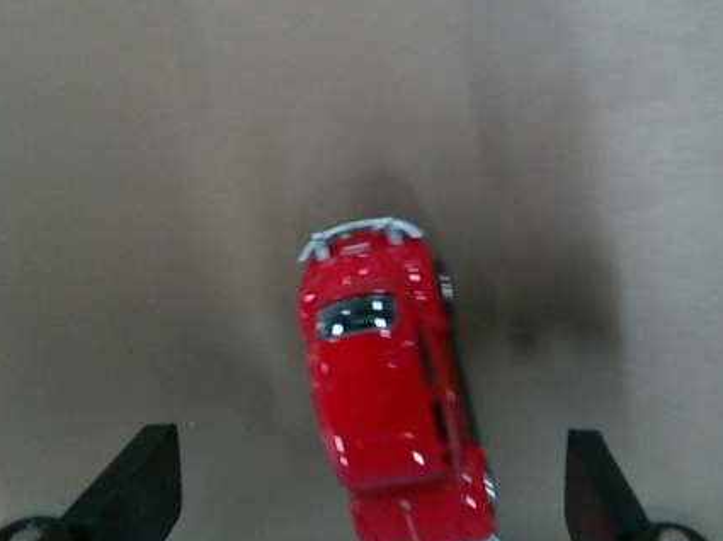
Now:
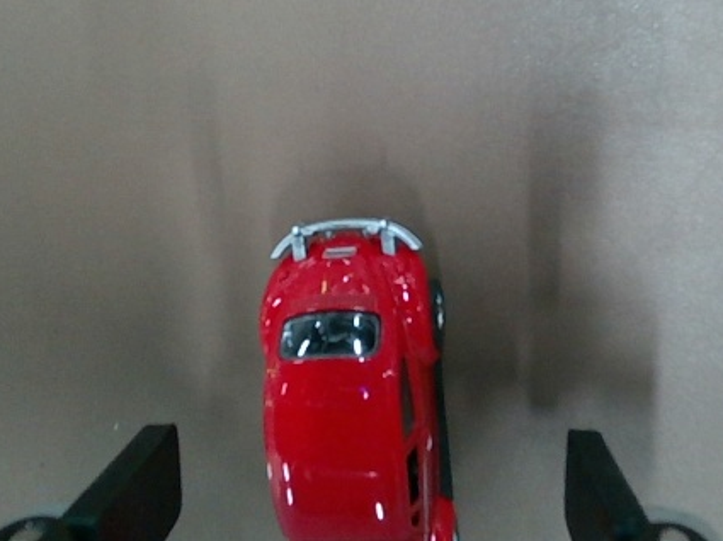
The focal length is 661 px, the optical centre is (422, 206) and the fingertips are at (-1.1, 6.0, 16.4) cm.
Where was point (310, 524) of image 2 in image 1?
[362, 474]
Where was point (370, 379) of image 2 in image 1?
[393, 350]
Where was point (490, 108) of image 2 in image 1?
[466, 106]
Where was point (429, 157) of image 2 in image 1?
[420, 157]
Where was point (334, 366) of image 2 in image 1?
[362, 343]
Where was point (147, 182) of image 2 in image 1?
[185, 210]
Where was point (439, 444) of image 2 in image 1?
[462, 400]
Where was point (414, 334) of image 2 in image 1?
[426, 308]
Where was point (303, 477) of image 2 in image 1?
[351, 437]
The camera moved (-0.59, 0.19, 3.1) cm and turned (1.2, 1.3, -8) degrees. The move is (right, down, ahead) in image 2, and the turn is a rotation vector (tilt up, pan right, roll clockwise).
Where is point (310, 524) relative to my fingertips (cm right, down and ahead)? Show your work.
Same point in image 1: (362, 474)
Lens distortion: small
Corrected for the turn = (362, 474) rotated by (-1.2, -1.3, 8) degrees = (308, 479)
Disparity in y = 479 − 524 = -45 px
Pixels from centre = 479 − 206 = 273 px
Depth = (focal length × move down − pixels from centre × move ahead) ÷ disparity = (661 × 0.19 − 273 × 3.1) ÷ (-45) = (125.59 − 846.3) ÷ (-45) = -720.71 ÷ (-45) = 16.0 cm
Right of the camera = (x − centre x) × depth ÷ focal length = (310 − 422) × 16.0 ÷ 661 = -2.7 cm
Down from the camera = (y − centre y) × depth ÷ focal length = (524 − 206) × 16.0 ÷ 661 = 7.7 cm
From the fingertips = (right, down, depth) − fingertips = (-2.7, 7.7, 16.0) − (-1.1, 6.0, 16.4) = (-1.6, 1.7, -0.4) cm
Between the fingers? maybe
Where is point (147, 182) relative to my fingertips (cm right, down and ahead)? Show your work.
Same point in image 1: (185, 210)
Lens distortion: small
Corrected for the turn = (185, 210) rotated by (-1.2, -1.3, 8) degrees = (169, 190)
Disparity in x = 169 − 147 = 22 px
Pixels from centre = 169 − 422 = -253 px
Depth = (focal length × move right − pixels from centre × move ahead) ÷ disparity = (661 × (-0.59) − (-253) × 3.1) ÷ 22 = (-389.99 − (-784.3)) ÷ 22 = 394.31 ÷ 22 = 17.9 cm
Right of the camera = (x − centre x) × depth ÷ focal length = (147 − 422) × 17.9 ÷ 661 = -7.4 cm
Down from the camera = (y − centre y) × depth ÷ focal length = (182 − 206) × 17.9 ÷ 661 = -0.6 cm
From the fingertips = (right, down, depth) − fingertips = (-7.4, -0.6, 17.9) − (-1.1, 6.0, 16.4) = (-6.3, -6.6, 1.5) cm
Between the fingers? no
